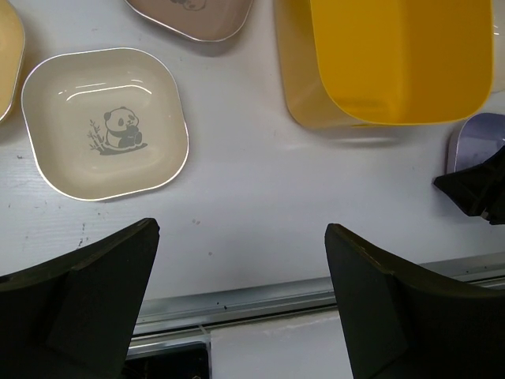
how far forward along the gripper's axis is the yellow plate near (14, 35) relative to the finger tips
Use a full sentence.
Answer:
Looking down the gripper's axis, the fingertips are behind the yellow plate near (14, 35) by 22.4 cm.
How far forward of the tool tip is the cream plate near (102, 110), along the tool axis? Use a full sentence.
Answer:
Along the gripper's pointing direction, the cream plate near (102, 110) lies ahead of the fingertips by 19.5 cm.
Tell me if the cream plate near (102, 110) is further right than the fingers.
Answer:
no
What's the left-right separation from the fingertips to the yellow plate near (14, 35)? Use a full sentence.
Answer:
Compared with the fingertips, the yellow plate near (14, 35) sits off to the side by 22.8 cm left.
